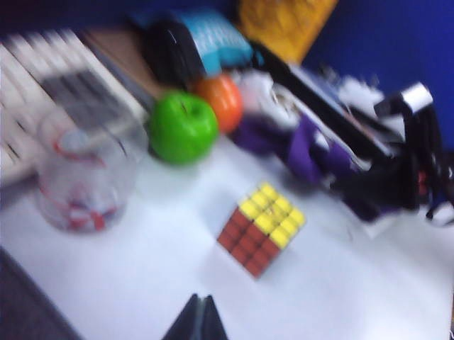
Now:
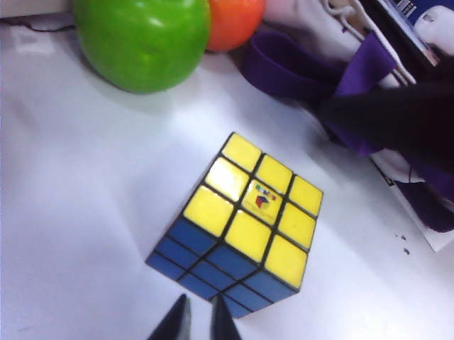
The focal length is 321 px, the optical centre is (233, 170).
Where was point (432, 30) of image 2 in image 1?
[349, 99]
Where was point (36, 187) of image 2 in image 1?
[148, 219]
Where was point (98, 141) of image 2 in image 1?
[169, 194]
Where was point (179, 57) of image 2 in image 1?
[204, 144]
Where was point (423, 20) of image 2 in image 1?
[343, 93]
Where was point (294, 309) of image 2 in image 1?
[286, 269]
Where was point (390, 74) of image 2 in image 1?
[321, 136]
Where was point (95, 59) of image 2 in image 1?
[160, 152]
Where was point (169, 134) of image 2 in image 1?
[202, 185]
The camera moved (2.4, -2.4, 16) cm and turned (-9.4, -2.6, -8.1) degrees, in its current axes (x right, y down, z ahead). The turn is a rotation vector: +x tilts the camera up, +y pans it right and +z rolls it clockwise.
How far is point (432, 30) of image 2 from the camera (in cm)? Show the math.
In image 1: (349, 99)
Lens distortion: small
With the camera's turn undone = (349, 99) rotated by (9.4, 2.6, 8.1) degrees = (385, 59)
Parallax in x = 385 − 432 = -47 px
Pixels from centre = 385 − 233 = 152 px
Depth = (focal length × move right − pixels from centre × move ahead) ÷ parallax = (321 × 2.4 − 152 × 16) ÷ (-47) = (770.4 − 2432) ÷ (-47) = -1661.6 ÷ (-47) = 35.4 cm
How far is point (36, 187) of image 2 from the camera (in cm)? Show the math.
In image 1: (148, 219)
Lens distortion: small
With the camera's turn undone = (148, 219) rotated by (9.4, 2.6, 8.1) degrees = (162, 155)
Parallax in x = 162 − 36 = 126 px
Pixels from centre = 162 − 233 = -71 px
Depth = (focal length × move right − pixels from centre × move ahead) ÷ parallax = (321 × 2.4 − (-71) × 16) ÷ 126 = (770.4 − (-1136)) ÷ 126 = 1906.4 ÷ 126 = 15.1 cm
